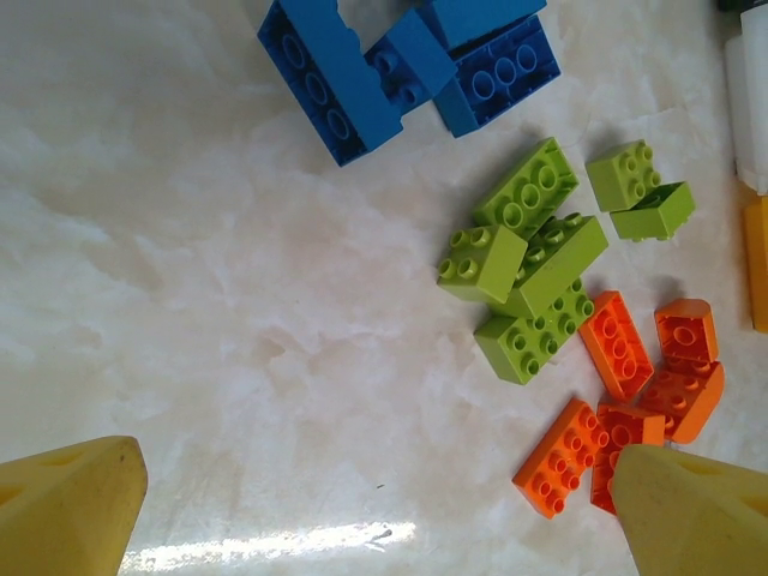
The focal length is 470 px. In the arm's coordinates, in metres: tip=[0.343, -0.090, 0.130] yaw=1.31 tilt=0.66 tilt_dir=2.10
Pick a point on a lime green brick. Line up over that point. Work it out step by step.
Lime green brick: pixel (534, 189)
Going straight down, the gripper lands at: (245, 373)
Gap right in the image: about 0.145 m
Gap up in the image: about 0.088 m
Image right, in the arm's axes = (cos(yaw), sin(yaw)) = (cos(1.31), sin(1.31)) = (0.258, 0.966)
Image up, in the arm's axes = (-sin(yaw), cos(yaw)) = (-0.966, 0.258)
Move = gap right * image right + gap up * image up = 0.145 * (0.258, 0.966) + 0.088 * (-0.966, 0.258) = (-0.048, 0.163) m
Goal = tip + move = (0.343, -0.090) + (-0.048, 0.163) = (0.295, 0.073) m
Distance to move = sqrt((-0.048)^2 + 0.163^2) = 0.170 m
Already lined up (within 0.02 m)? 0.170 >= 0.02, so no
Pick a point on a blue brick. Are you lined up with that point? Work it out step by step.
Blue brick: pixel (305, 36)
Going straight down, the gripper lands at: (245, 373)
Gap right in the image: about 0.013 m
Gap up in the image: about 0.128 m
Image right, in the arm's axes = (cos(yaw), sin(yaw)) = (cos(1.31), sin(1.31)) = (0.258, 0.966)
Image up, in the arm's axes = (-sin(yaw), cos(yaw)) = (-0.966, 0.258)
Move = gap right * image right + gap up * image up = 0.013 * (0.258, 0.966) + 0.128 * (-0.966, 0.258) = (-0.120, 0.046) m
Goal = tip + move = (0.343, -0.090) + (-0.120, 0.046) = (0.223, -0.044) m
Distance to move = sqrt((-0.120)^2 + 0.046^2) = 0.129 m
Lined up (within 0.02 m)? 0.129 >= 0.02, so no
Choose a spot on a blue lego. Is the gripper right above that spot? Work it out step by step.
Blue lego: pixel (414, 66)
Going straight down, the gripper lands at: (245, 373)
Gap right in the image: about 0.058 m
Gap up in the image: about 0.126 m
Image right, in the arm's axes = (cos(yaw), sin(yaw)) = (cos(1.31), sin(1.31)) = (0.258, 0.966)
Image up, in the arm's axes = (-sin(yaw), cos(yaw)) = (-0.966, 0.258)
Move = gap right * image right + gap up * image up = 0.058 * (0.258, 0.966) + 0.126 * (-0.966, 0.258) = (-0.107, 0.089) m
Goal = tip + move = (0.343, -0.090) + (-0.107, 0.089) = (0.236, -0.001) m
Distance to move = sqrt((-0.107)^2 + 0.089^2) = 0.139 m
Lined up (within 0.02 m)? 0.139 >= 0.02, so no
